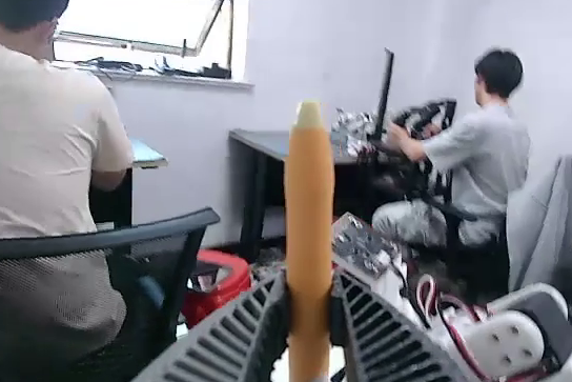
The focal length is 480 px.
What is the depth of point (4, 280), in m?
0.659
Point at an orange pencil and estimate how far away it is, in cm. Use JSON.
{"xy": [309, 164], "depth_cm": 12.0}
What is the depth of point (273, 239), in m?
2.548
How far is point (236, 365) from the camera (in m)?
0.093
